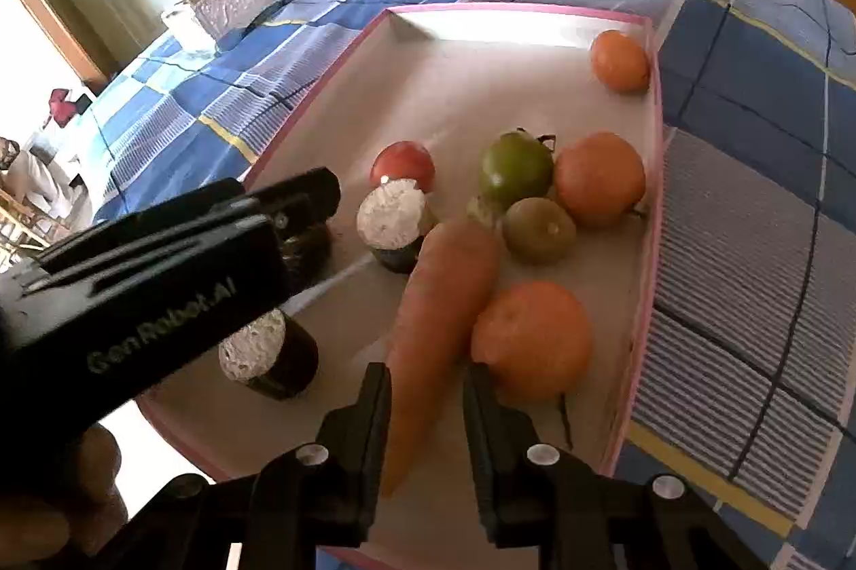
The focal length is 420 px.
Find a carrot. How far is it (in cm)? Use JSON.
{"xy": [455, 275], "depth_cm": 14.0}
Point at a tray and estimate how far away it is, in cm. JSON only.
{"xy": [443, 77], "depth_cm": 24.5}
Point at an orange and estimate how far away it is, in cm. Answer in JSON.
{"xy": [535, 336], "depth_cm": 11.8}
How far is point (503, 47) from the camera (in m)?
0.25
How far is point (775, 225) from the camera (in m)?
0.14
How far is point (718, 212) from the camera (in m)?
0.16
